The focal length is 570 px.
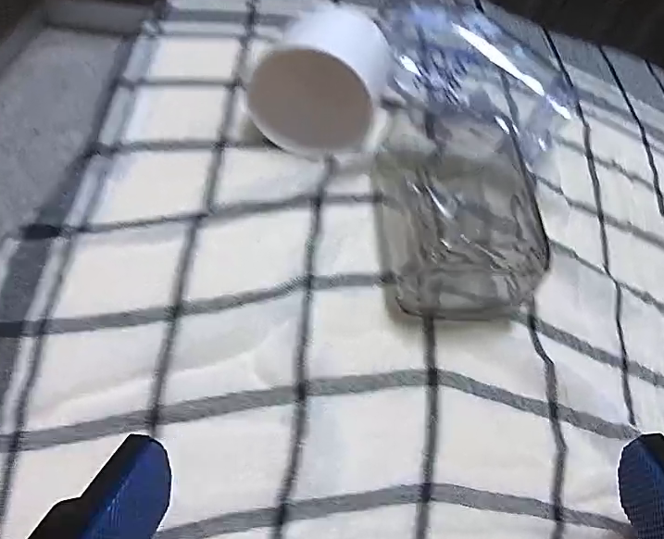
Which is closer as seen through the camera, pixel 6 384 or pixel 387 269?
pixel 6 384

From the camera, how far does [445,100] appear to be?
0.987 ft

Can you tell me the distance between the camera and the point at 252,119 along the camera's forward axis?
300 millimetres

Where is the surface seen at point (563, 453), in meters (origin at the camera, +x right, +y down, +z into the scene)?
(0.107, 0.086, 0.240)

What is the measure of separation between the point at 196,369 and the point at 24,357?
3.07 inches

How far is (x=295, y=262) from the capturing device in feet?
0.89

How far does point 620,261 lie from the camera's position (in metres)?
0.32

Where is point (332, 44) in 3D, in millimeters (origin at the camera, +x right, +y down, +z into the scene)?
(-1, -109, 263)

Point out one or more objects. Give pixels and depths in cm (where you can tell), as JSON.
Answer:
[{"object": "clear plastic bottle", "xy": [476, 61]}, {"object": "clear glass jar", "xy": [462, 228]}, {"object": "cloth", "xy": [309, 441], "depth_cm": 22.4}, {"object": "white mug", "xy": [319, 89], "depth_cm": 27.5}]

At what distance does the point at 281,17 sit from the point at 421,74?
13.9cm

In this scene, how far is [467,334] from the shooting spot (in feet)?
0.88

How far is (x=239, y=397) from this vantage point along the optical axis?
229 mm

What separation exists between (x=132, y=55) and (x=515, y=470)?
0.33 metres

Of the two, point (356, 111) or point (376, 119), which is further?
point (376, 119)

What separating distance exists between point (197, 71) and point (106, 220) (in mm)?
124

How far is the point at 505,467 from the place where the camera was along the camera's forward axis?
23.1 centimetres

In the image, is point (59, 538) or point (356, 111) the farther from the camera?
point (356, 111)

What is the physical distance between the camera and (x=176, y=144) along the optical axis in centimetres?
29.9
